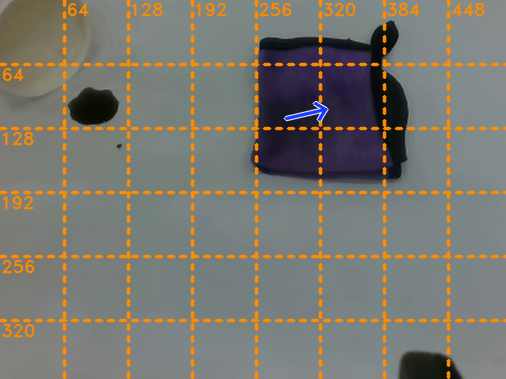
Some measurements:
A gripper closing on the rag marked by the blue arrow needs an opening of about eleven centimetres.
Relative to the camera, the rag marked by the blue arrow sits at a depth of fifty-eight centimetres.
